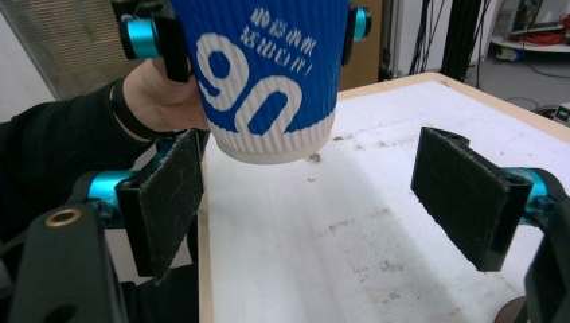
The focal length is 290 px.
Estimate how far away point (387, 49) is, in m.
2.060
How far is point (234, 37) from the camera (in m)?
0.091
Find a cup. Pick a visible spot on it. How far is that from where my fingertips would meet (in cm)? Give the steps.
Where the fingertips would meet: at (307, 178), depth ≈ 11.2 cm
Cup: at (269, 74), depth ≈ 9.8 cm
Forward = object depth − fingertip depth = 9.8 − 11.2 = -1.4 cm
Right of the fingertips ≈ -1.4 cm
Down from the fingertips ≈ -3.6 cm
Total distance = √(forward² + right² + down²) = √((-1.4)² + (-1.4)² + (-3.6)²) = 4.1 cm
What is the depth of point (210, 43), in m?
0.095
